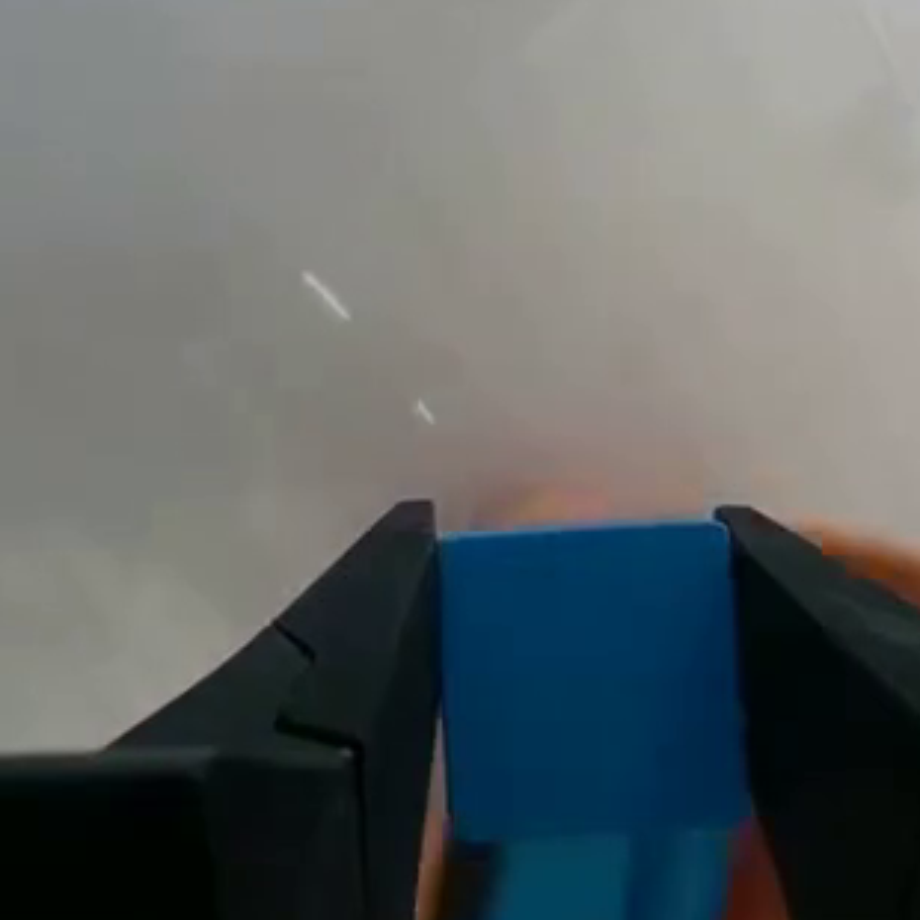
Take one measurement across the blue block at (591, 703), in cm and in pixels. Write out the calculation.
Actual size ≈ 2.8 cm
Opposite edges: (581, 529), (600, 831)
Size in the image = √((600 − 581)² + (831 − 529)²) = 303 px
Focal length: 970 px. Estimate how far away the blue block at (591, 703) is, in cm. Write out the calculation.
Depth = focal length × actual size / size in the image = 970 × 2.8 / 303 = 9.0 cm
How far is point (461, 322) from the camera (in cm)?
22.0
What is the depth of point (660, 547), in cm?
9.3
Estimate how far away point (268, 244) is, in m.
0.204
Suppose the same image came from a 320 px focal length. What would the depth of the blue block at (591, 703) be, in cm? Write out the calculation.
Depth = focal length × actual size / size in the image = 320 × 2.8 / 303 = 3.0 cm
